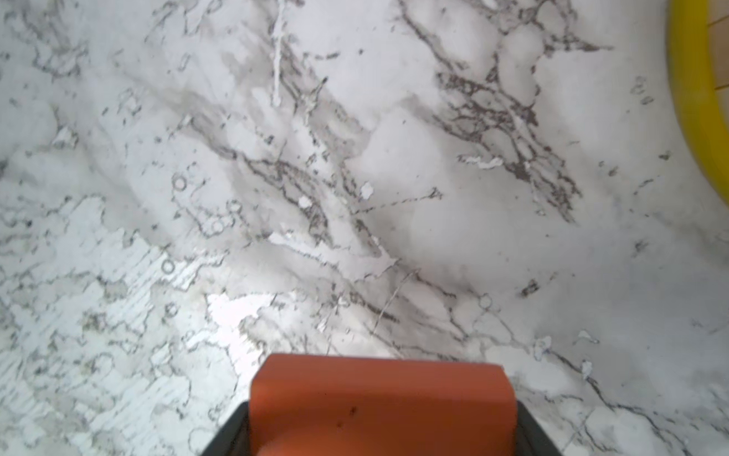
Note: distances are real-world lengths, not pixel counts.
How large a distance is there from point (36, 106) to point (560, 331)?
0.213 metres

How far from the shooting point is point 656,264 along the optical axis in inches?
5.19

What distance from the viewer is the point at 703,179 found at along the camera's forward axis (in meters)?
0.126

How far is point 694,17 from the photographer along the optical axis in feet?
0.360

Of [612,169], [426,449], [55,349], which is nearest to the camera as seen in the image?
[426,449]

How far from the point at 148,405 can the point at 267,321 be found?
60 mm

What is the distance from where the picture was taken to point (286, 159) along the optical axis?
0.139 metres

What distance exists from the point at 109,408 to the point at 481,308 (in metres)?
0.154

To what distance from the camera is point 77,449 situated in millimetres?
163

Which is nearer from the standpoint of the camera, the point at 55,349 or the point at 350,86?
the point at 350,86

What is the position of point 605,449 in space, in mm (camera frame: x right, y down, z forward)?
(94, 80, 143)

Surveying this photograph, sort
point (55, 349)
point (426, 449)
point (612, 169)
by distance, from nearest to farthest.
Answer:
point (426, 449), point (612, 169), point (55, 349)

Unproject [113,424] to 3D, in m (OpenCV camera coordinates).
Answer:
(-0.101, 0.074, 0.160)

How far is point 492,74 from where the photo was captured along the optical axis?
5.06 inches

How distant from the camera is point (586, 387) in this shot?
0.140 meters

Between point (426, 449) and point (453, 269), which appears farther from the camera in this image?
point (453, 269)

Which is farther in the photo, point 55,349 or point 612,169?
point 55,349

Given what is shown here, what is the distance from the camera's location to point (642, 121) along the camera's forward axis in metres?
0.126

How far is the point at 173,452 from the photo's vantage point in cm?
15.9

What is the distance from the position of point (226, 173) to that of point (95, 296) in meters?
0.070

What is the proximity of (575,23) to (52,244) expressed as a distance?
0.690ft

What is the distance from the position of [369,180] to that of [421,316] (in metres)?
0.052

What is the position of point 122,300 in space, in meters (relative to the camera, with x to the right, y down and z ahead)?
(-0.094, 0.026, 0.153)
